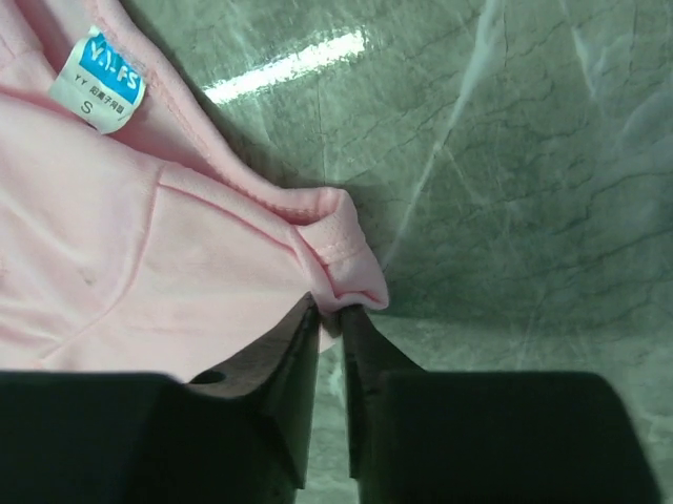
Looking at the gripper, you'd find the small blue label off to the left in this shot.
In image terms, the vertical direction the pink t-shirt @ (153, 256) must move to reach the small blue label is up.
To be horizontally centred in the photo, the pink t-shirt @ (153, 256) would need to move right.
